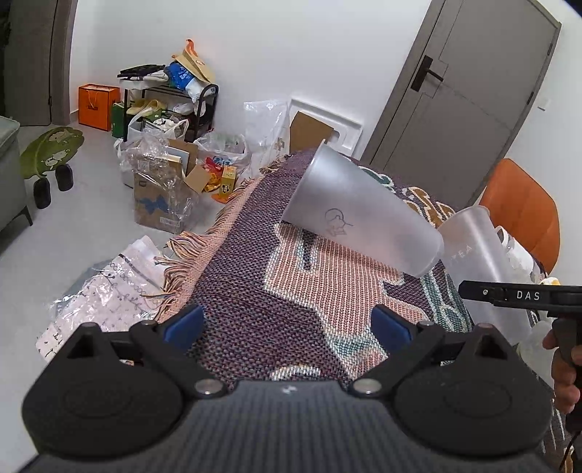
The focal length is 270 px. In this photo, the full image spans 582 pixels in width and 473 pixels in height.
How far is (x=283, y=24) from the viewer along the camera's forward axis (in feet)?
3.812

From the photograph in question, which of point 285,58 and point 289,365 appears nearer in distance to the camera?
point 289,365

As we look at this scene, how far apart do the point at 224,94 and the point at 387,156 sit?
43.29 inches

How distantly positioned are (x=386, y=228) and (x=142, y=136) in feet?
3.696

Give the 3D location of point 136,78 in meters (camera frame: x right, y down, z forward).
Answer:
(-0.929, -1.003, 1.231)

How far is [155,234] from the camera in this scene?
115.7 centimetres

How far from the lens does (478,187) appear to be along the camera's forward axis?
1.481m

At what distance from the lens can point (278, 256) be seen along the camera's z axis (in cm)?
22.2

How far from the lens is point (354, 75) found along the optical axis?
4.223 ft

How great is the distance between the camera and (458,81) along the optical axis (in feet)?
3.699

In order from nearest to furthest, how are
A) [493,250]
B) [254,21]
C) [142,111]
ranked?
1. [493,250]
2. [254,21]
3. [142,111]

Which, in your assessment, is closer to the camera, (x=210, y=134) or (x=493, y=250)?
(x=493, y=250)

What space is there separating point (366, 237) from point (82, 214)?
140.0cm

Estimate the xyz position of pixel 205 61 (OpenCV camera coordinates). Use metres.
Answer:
(-0.519, -1.137, 1.361)

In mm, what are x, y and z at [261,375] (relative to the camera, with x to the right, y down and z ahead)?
(-16, 79, 148)

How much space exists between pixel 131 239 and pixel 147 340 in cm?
120.6

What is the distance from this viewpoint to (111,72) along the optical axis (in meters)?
1.425

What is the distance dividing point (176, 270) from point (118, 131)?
1930mm

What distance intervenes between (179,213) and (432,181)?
4.921 feet

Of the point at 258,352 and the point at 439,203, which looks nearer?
the point at 258,352

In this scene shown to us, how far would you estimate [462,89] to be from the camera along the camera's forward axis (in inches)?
45.18

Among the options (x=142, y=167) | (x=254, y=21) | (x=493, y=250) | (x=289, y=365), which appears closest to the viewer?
(x=289, y=365)

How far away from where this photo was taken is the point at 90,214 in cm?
108.9
